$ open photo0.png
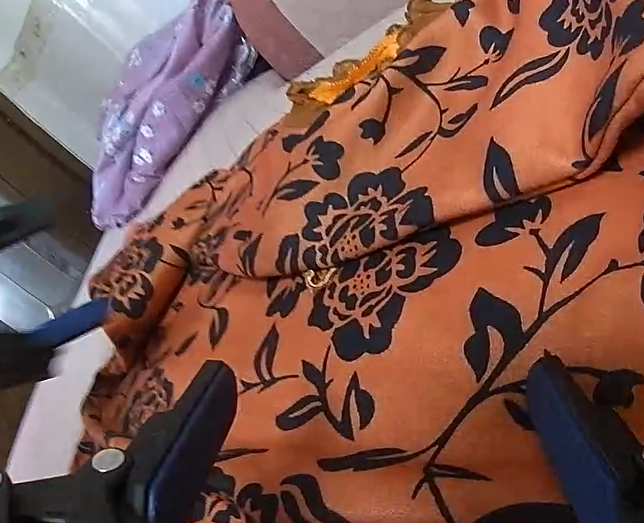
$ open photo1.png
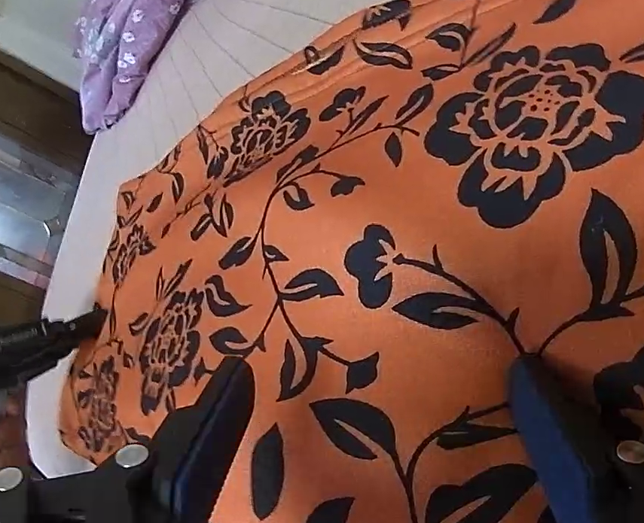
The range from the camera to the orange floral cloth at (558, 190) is 11.8 centimeters.
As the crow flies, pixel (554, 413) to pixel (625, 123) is 8.6 centimeters.
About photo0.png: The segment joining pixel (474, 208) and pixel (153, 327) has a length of 26.4 centimeters.
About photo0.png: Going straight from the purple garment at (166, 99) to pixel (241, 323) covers 53.1 centimeters.
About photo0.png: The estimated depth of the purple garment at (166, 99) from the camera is 65.4 centimeters.
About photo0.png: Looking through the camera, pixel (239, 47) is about 64.8 centimeters away.
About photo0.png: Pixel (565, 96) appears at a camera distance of 13.9 centimeters.
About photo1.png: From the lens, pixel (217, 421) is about 9.7 centimeters away.
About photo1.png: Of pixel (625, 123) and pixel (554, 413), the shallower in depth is pixel (554, 413).
